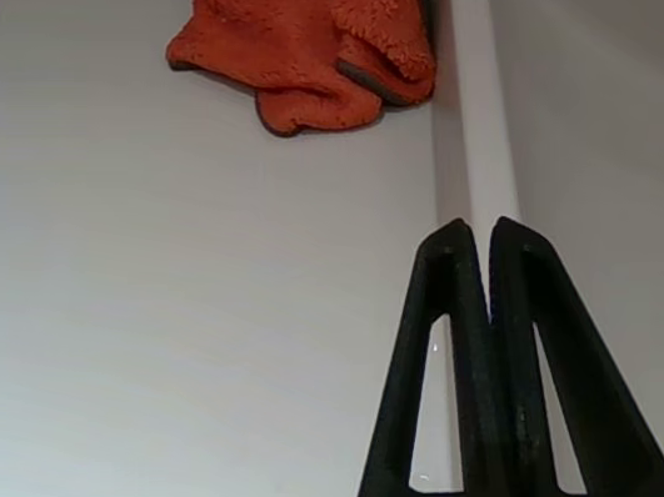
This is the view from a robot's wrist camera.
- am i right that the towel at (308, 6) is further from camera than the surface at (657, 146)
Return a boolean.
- false
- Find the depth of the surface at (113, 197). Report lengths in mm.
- It's about 345 mm away.
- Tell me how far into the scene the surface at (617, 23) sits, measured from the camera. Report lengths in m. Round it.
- I'd say 0.44 m.
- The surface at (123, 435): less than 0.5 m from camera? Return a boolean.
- true
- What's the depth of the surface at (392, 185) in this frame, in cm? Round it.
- 34 cm.
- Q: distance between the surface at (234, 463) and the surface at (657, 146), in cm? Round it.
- It comes to 28 cm.
